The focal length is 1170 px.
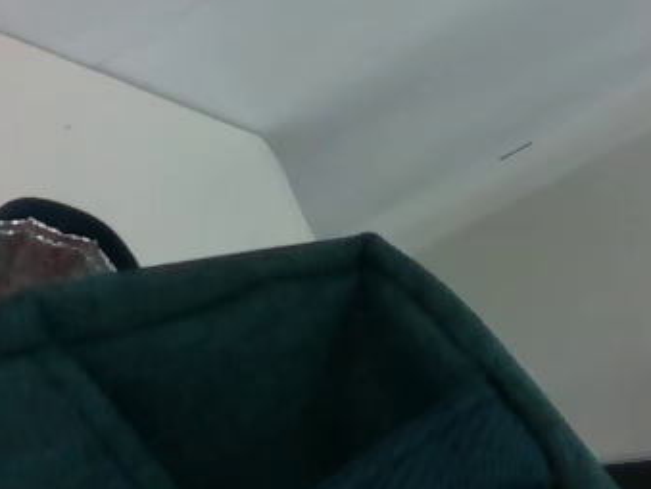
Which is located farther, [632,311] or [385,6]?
[632,311]

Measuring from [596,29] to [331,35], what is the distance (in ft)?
0.943

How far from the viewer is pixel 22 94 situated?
56.8cm

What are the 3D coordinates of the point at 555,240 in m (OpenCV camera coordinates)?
(0.279, -0.005, 1.412)

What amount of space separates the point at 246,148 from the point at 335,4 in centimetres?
18.8

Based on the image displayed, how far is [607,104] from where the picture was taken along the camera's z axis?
1.171 metres

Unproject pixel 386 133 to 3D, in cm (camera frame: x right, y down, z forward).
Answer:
(5.1, -9.3, 97.1)

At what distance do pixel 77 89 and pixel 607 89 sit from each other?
633 millimetres

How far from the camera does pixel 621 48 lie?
100.1 centimetres

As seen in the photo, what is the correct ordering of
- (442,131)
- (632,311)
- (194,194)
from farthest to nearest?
(632,311), (442,131), (194,194)

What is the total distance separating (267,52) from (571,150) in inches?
25.84

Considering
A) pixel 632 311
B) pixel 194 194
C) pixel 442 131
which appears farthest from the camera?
pixel 632 311

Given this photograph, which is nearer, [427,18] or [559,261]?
[427,18]

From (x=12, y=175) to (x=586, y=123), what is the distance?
807 mm

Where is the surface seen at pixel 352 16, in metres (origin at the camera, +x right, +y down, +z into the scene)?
(0.016, -0.139, 0.711)

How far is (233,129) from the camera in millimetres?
831

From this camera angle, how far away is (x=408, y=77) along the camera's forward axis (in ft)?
2.816

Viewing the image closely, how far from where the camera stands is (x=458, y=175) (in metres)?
1.205

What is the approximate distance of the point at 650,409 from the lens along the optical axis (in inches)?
55.16

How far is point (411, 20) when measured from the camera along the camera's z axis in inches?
29.69

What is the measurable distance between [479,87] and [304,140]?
153 mm

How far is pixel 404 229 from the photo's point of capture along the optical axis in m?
1.347
